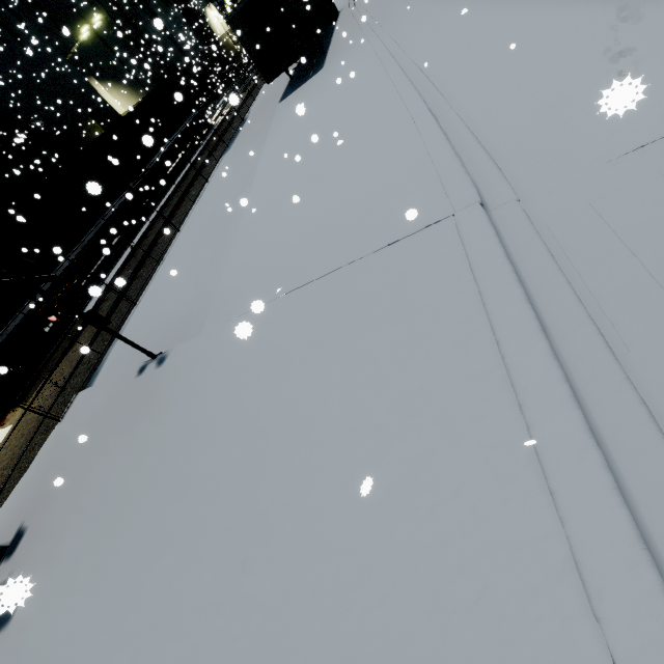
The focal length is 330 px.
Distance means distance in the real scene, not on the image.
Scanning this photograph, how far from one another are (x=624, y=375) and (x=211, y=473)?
4.33 metres

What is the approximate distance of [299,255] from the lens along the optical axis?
20.2ft

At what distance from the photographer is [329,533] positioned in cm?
290

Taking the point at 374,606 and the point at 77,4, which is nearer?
the point at 374,606

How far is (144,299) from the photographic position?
1079cm

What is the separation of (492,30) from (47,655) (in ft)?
44.8

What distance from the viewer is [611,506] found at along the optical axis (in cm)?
201

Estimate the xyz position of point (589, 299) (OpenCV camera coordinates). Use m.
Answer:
(2.38, -0.30, 3.07)

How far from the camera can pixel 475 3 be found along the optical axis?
9.61m

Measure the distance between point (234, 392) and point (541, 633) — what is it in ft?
13.2

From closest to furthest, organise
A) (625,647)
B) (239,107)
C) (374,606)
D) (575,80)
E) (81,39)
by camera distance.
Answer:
(625,647)
(374,606)
(575,80)
(239,107)
(81,39)

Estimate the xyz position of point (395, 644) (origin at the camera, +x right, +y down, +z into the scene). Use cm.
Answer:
(43, 209, 222)

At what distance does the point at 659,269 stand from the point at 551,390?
1.57m

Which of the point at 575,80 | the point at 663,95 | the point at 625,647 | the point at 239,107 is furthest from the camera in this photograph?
the point at 239,107

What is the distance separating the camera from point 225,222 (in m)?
11.5

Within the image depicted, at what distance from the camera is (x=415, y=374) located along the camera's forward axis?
11.0 feet

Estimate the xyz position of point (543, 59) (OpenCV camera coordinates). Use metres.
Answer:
(3.73, -4.81, 5.86)

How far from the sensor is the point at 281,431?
12.8 feet

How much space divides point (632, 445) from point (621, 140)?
3677mm

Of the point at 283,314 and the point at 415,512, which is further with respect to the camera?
the point at 283,314

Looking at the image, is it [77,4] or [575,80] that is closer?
[575,80]

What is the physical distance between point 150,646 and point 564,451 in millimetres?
4154

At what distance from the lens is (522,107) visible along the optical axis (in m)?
5.38
